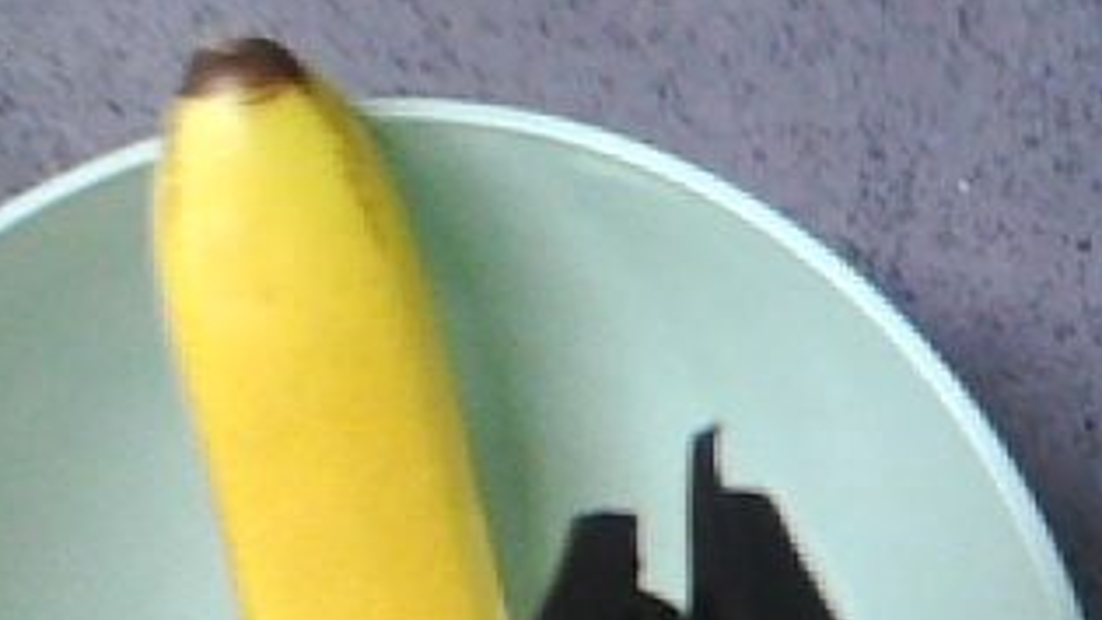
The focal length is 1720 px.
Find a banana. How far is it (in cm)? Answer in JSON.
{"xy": [295, 302], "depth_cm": 24.0}
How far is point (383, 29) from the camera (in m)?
0.387
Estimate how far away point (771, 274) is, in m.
0.255
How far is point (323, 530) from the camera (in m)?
0.248
